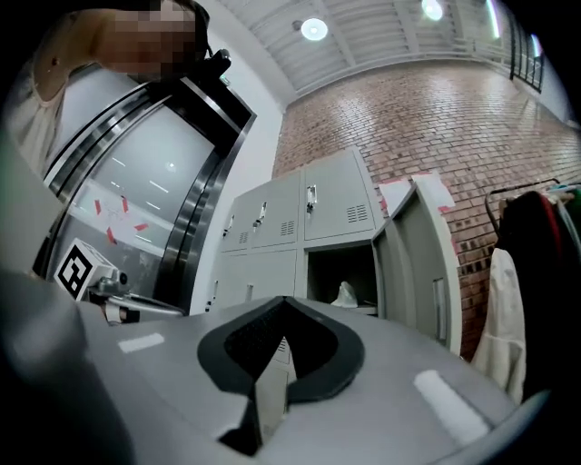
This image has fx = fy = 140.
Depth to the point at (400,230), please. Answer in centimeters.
~24.9 cm.

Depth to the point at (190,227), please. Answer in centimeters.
~83.6 cm.

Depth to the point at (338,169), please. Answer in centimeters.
~58.0 cm.

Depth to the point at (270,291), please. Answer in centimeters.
~51.3 cm.

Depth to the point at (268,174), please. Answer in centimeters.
~147.4 cm.

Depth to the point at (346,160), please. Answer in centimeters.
~57.7 cm.

